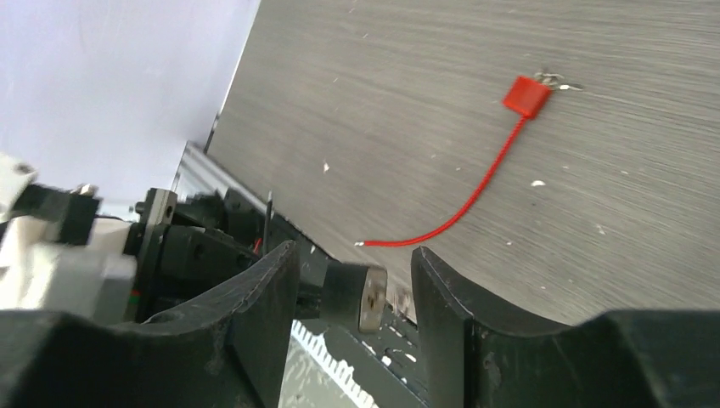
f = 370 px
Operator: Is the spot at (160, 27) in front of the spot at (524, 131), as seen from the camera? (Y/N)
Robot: N
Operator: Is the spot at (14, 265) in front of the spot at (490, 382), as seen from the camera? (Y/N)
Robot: N
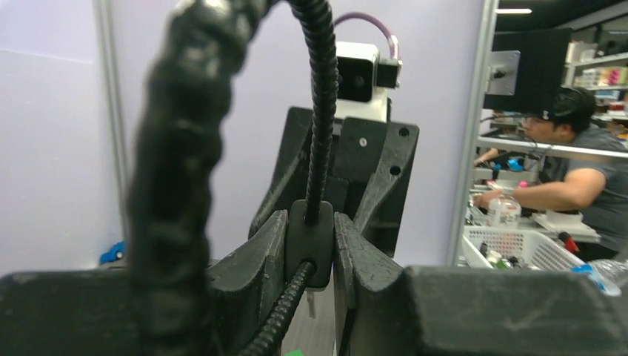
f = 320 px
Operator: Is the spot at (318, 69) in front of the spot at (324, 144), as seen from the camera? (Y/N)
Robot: Y
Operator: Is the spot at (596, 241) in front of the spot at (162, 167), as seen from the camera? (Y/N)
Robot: N
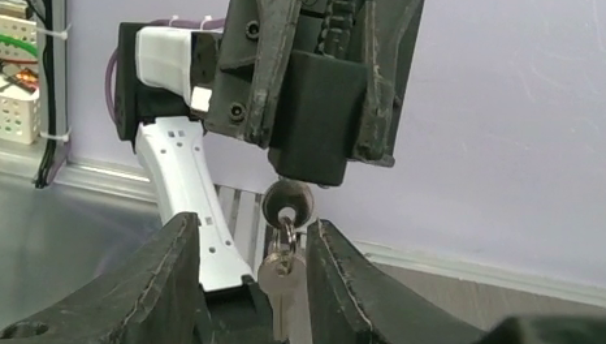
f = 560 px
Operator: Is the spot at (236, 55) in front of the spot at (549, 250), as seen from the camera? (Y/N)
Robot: Y
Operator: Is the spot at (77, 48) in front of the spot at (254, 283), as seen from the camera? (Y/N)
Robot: N
